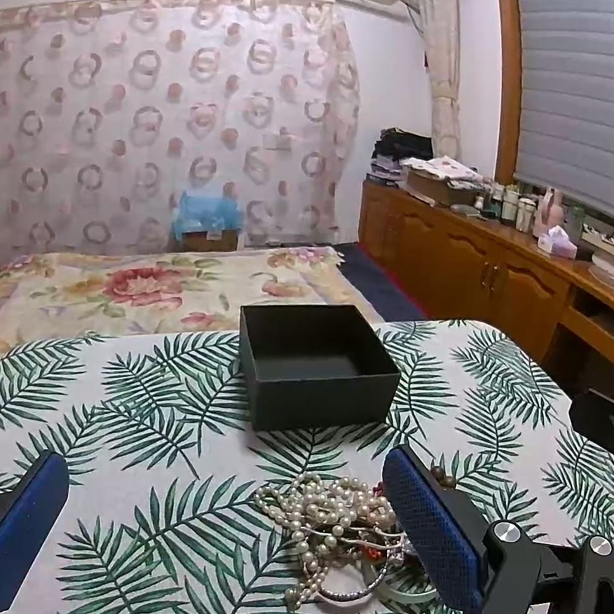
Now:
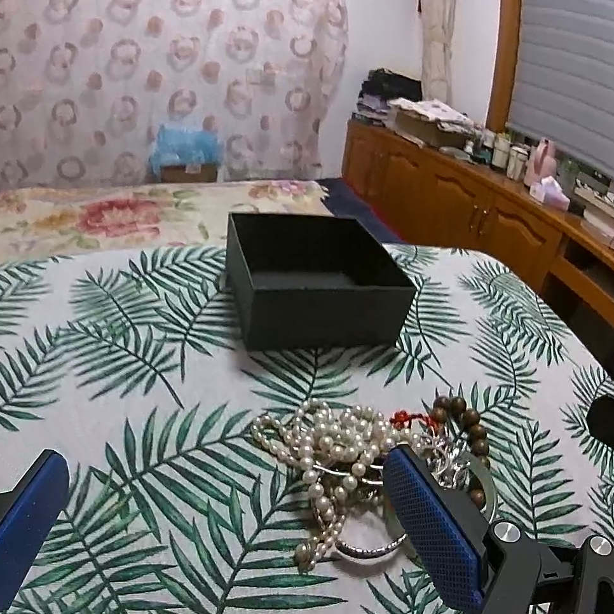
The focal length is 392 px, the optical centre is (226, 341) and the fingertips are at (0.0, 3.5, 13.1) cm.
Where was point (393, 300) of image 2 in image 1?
[380, 385]
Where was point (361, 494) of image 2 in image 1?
[342, 550]
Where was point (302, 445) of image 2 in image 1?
[293, 511]
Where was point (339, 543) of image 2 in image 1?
[322, 588]
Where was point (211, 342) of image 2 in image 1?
[224, 423]
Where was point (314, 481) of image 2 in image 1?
[301, 539]
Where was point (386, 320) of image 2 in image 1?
[374, 402]
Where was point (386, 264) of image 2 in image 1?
[377, 350]
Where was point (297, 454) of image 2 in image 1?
[289, 518]
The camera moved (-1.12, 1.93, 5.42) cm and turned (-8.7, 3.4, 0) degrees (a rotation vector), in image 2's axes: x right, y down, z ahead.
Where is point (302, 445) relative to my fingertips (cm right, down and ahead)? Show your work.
Same point in image 1: (293, 511)
Lens distortion: too large to triangulate
Estimated depth ≈ 21.7 cm
Right of the camera ≈ 4.4 cm
Down from the camera ≈ 6.0 cm
From the fingertips = (right, down, depth) − fingertips = (4.4, 6.0, 21.7) − (0.0, 3.5, 13.1) = (4.4, 2.5, 8.6) cm
Would closing now pinch that exact spot? no
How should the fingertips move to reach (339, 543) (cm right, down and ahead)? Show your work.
Same point in image 1: (322, 588)
Lens distortion: too large to triangulate
Estimated depth ≈ 17.1 cm
Right of the camera ≈ 5.7 cm
Down from the camera ≈ 10.1 cm
From the fingertips = (right, down, depth) − fingertips = (5.7, 10.1, 17.1) − (0.0, 3.5, 13.1) = (5.7, 6.6, 4.0) cm
Would closing now pinch that exact spot? no
